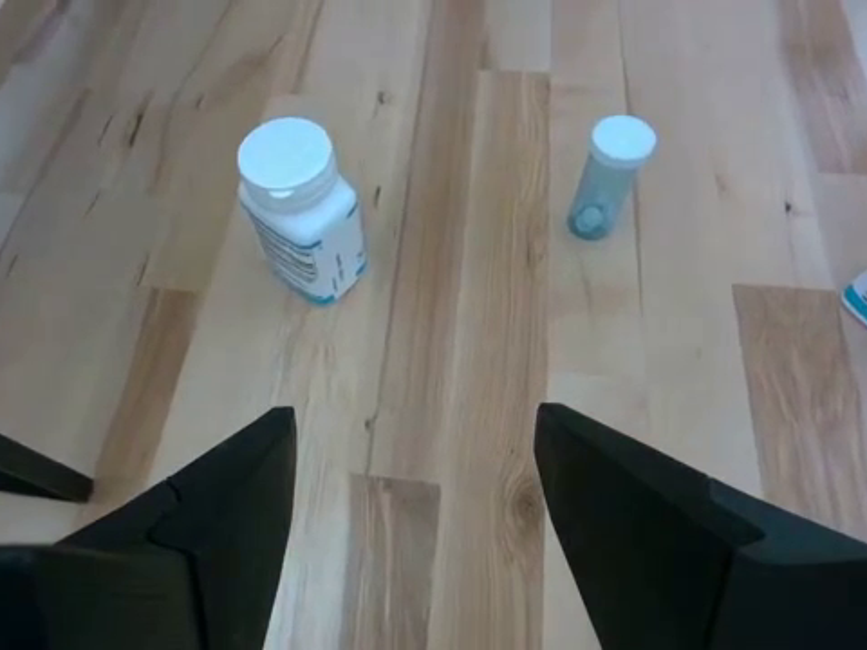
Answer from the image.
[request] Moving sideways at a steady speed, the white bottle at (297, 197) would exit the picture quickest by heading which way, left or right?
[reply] Left
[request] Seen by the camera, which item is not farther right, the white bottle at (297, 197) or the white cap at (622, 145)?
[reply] The white bottle
